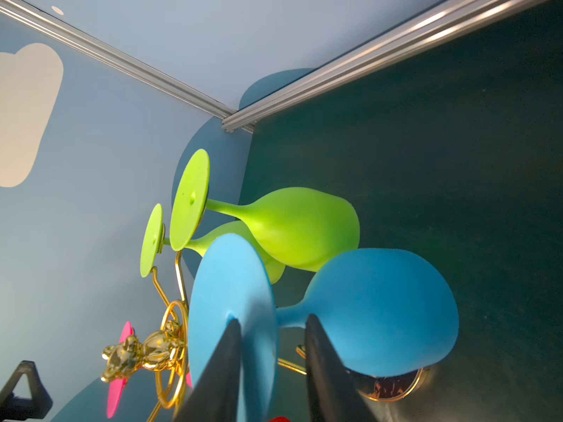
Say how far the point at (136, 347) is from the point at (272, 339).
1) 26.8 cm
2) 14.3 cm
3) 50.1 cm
2) 14.3 cm
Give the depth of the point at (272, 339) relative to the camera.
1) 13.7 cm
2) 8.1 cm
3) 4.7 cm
2) 8.1 cm
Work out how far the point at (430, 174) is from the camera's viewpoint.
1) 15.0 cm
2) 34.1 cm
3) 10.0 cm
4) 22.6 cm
2) 34.1 cm
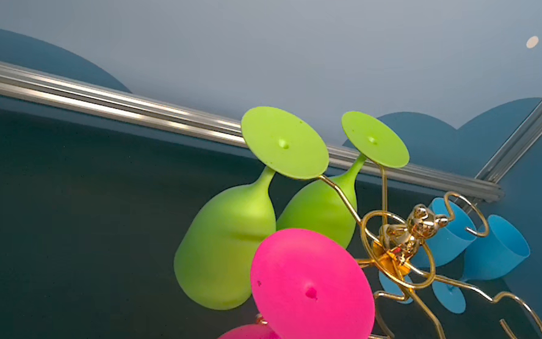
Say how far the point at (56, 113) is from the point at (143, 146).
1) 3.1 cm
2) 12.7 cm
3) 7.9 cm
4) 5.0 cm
2) 12.7 cm
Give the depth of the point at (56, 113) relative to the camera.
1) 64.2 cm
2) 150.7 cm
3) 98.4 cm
1) 64.2 cm
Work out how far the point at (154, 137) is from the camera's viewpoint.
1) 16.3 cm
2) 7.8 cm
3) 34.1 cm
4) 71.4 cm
4) 71.4 cm
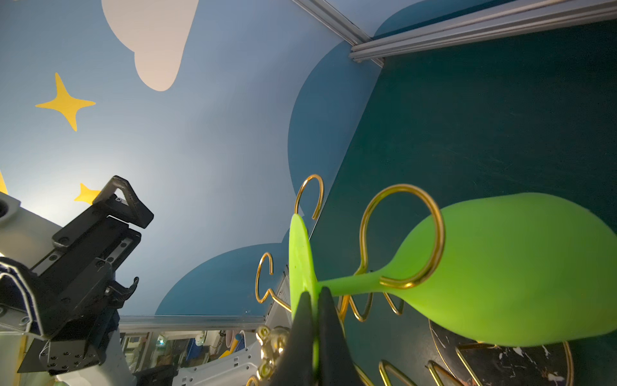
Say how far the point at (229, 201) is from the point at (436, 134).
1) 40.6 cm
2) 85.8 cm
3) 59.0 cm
3) 59.0 cm
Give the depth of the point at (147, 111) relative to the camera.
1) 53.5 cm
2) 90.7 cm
1) 53.5 cm
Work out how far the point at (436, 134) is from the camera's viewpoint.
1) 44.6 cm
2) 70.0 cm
1) 44.6 cm
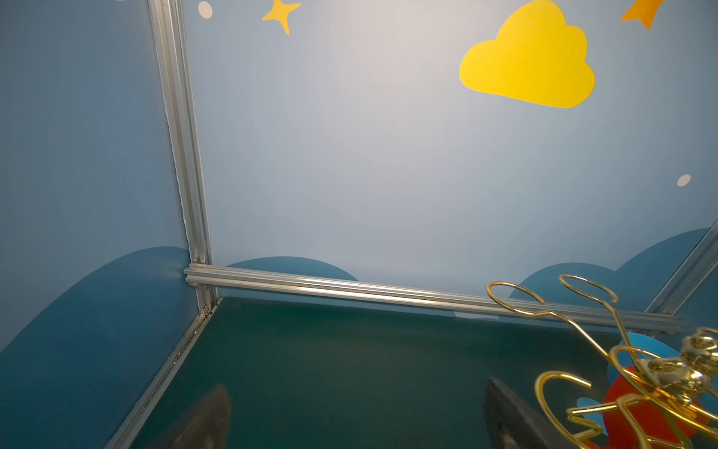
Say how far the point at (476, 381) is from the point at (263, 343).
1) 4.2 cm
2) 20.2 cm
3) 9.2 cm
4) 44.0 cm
4) 44.0 cm
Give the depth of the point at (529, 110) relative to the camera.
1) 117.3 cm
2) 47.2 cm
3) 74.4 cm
2) 47.2 cm
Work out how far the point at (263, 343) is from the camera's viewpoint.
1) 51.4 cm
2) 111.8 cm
1) 51.4 cm
